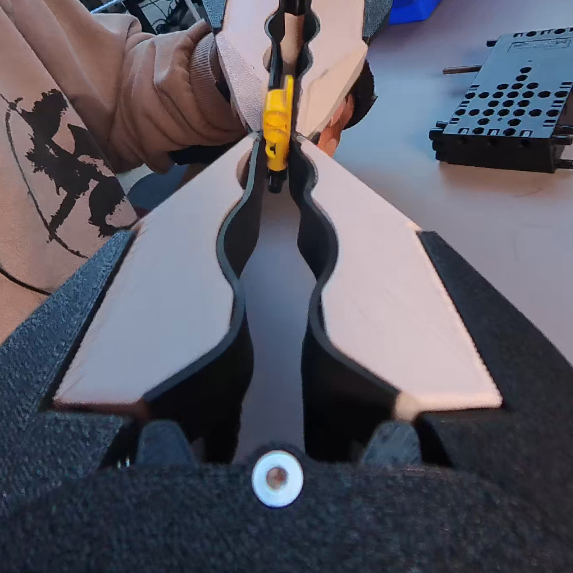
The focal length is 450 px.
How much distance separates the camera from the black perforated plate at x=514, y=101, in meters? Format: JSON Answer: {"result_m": 0.236}
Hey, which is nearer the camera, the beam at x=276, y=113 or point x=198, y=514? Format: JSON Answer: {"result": "point x=198, y=514"}
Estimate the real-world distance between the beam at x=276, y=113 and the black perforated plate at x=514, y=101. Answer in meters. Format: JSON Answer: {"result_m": 0.175}
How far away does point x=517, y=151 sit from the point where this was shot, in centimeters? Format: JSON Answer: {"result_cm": 23.0}
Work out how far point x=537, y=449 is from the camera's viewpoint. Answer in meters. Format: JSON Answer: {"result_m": 0.065}
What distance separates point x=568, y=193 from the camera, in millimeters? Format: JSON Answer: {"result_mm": 220}
